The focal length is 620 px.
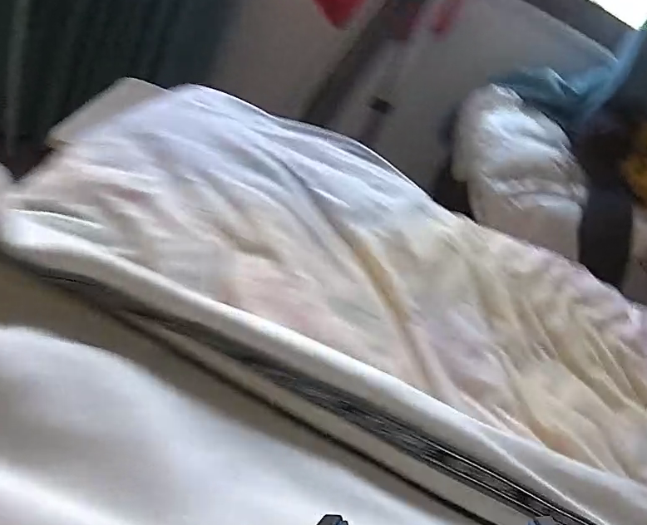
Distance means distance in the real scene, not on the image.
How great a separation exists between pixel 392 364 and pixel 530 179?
0.833 meters

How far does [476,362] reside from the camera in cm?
46.1

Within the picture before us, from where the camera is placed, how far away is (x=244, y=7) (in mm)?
1549

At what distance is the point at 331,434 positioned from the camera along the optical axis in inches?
11.78

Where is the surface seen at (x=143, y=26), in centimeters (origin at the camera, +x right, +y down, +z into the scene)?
(-49.0, -63.3, 152.0)

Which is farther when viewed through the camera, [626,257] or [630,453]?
[626,257]

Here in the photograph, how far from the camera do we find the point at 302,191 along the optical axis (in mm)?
526

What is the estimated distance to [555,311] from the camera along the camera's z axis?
0.561 metres

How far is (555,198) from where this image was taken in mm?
1123

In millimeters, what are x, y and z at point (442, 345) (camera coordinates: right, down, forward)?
(89, 62, 459)

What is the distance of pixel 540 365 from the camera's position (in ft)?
1.633

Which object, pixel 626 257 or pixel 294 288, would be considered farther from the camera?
pixel 626 257

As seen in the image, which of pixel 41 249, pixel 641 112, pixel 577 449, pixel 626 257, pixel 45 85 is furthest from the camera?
pixel 45 85

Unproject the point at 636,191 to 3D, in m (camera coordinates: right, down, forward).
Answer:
(0.637, -0.169, 1.172)

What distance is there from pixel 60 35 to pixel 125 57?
21.3 cm

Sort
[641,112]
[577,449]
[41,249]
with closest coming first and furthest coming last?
[41,249]
[577,449]
[641,112]

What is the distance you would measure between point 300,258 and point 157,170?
140 millimetres

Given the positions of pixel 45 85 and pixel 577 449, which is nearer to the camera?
pixel 577 449

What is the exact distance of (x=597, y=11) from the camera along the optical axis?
4.883 ft

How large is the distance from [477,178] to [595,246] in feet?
0.853

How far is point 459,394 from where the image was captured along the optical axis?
42.4 centimetres

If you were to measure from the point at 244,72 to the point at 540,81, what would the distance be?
2.505ft

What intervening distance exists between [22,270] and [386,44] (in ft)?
2.305
